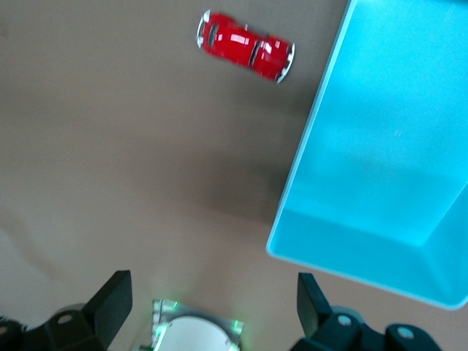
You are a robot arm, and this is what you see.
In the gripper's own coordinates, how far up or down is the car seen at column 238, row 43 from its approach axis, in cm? 19.0 cm up
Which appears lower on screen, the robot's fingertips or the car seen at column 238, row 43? the robot's fingertips
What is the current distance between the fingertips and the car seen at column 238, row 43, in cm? 25.8 cm
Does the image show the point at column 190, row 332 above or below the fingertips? below
